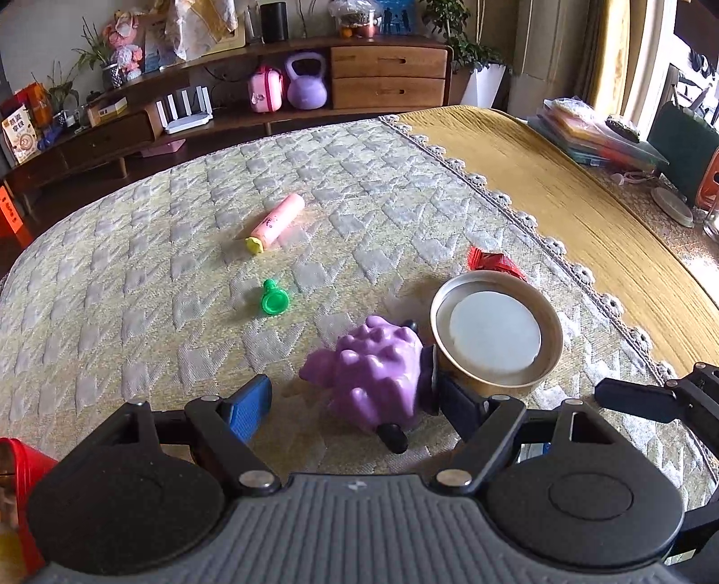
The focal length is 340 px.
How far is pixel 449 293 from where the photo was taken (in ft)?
0.592

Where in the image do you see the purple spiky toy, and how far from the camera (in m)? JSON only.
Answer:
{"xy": [373, 373], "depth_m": 0.120}

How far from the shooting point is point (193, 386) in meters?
0.168

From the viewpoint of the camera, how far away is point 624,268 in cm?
22.4

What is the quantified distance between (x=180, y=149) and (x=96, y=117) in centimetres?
52.4

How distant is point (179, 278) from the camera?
22.0 cm

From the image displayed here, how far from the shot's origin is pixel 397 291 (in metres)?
0.210

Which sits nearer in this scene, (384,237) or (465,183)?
(384,237)

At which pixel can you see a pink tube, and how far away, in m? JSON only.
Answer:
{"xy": [279, 220], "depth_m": 0.237}

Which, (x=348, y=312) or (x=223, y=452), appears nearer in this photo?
(x=223, y=452)

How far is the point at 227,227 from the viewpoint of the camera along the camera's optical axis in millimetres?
255

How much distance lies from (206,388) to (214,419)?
9.6 cm

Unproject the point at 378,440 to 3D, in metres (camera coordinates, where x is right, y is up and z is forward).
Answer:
(0.011, -0.067, 0.150)

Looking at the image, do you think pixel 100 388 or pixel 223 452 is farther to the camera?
pixel 100 388

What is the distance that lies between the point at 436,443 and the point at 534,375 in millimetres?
58

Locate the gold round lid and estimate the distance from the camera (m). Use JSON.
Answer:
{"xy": [497, 335], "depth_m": 0.163}

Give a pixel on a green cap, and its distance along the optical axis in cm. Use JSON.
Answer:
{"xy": [274, 299], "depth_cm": 19.7}

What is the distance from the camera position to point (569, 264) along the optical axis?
0.224 meters

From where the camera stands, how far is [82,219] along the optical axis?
26.5 cm

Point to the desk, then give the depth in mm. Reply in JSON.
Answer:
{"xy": [135, 270], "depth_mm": 228}

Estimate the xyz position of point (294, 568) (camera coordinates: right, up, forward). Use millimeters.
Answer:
(-9, -40, 38)

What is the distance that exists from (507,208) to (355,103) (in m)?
1.263
